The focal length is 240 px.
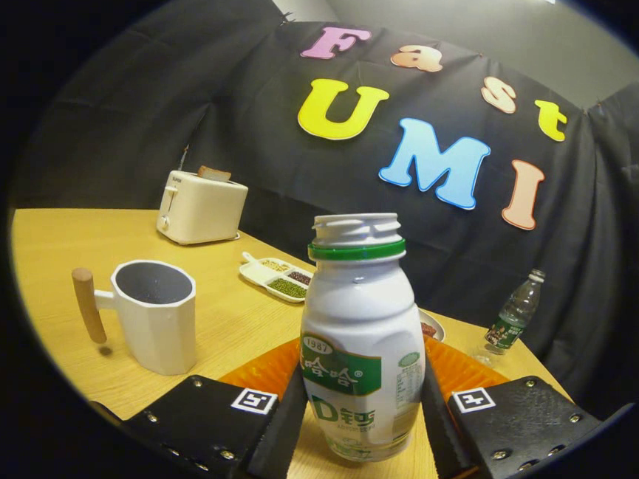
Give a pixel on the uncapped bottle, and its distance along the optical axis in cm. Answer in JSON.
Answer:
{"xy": [360, 336], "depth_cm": 7.9}

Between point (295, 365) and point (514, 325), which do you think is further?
point (514, 325)

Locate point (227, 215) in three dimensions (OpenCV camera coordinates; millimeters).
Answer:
(-230, -66, 572)

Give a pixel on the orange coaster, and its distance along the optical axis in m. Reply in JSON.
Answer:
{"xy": [460, 368], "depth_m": 0.083}

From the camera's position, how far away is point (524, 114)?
0.544m

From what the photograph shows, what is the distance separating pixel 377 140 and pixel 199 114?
746 millimetres

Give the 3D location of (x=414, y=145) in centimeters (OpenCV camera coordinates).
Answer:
(28.4, -34.5, 66.5)

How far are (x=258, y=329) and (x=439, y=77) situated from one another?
101.3 cm

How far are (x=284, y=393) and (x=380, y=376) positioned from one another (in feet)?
0.133

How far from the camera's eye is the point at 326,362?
0.276 ft

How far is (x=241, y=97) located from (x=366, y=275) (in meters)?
1.038

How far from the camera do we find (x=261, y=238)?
0.802 meters

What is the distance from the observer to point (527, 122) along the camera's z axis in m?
0.546

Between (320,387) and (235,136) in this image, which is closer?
(320,387)

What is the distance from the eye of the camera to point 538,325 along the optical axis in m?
0.535

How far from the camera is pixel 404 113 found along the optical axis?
26.06 inches

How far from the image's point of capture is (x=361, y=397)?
0.256ft

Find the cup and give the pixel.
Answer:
(153,312)

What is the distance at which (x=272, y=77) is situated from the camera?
0.756 meters

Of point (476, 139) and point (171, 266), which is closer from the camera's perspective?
point (171, 266)
